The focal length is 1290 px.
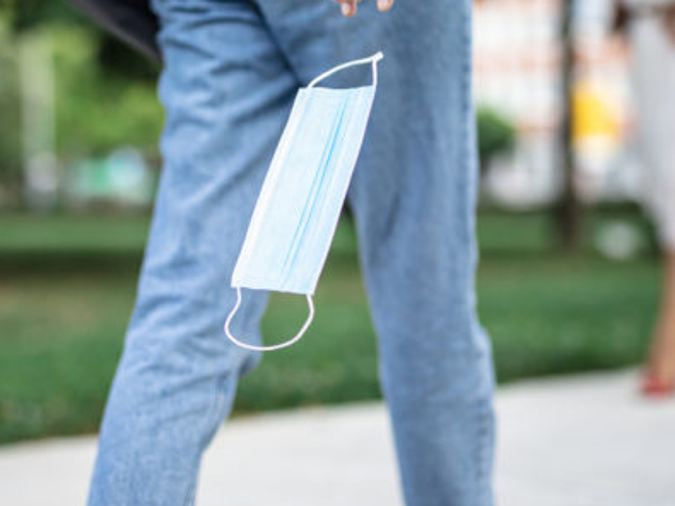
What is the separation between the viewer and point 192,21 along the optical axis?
1745mm

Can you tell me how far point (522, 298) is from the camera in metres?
8.40

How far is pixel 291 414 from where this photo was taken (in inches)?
166

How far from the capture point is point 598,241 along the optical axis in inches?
732

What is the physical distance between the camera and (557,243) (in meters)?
17.4

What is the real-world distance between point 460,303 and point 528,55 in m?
71.2

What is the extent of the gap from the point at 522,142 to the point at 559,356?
2722 inches

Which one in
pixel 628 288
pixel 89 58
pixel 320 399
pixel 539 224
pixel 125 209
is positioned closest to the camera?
pixel 320 399

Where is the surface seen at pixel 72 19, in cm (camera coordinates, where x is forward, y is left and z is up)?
(1003, 208, 183)

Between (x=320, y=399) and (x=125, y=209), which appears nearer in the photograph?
(x=320, y=399)

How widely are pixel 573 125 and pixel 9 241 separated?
8.56m

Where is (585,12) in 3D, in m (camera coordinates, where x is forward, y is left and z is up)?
(22.50, -4.37, 4.23)

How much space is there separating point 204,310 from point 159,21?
49 centimetres

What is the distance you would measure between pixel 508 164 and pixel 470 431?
66.2 m

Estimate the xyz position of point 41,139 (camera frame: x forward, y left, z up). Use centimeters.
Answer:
(5684, 1307, 502)

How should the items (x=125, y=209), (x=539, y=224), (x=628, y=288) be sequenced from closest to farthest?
(x=628, y=288) < (x=539, y=224) < (x=125, y=209)

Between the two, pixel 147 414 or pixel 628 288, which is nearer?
pixel 147 414

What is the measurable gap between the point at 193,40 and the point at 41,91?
2205 inches

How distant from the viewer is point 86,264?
1310 cm

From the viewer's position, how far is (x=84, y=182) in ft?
252

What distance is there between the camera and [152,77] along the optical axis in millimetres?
13845

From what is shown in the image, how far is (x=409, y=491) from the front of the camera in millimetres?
1881
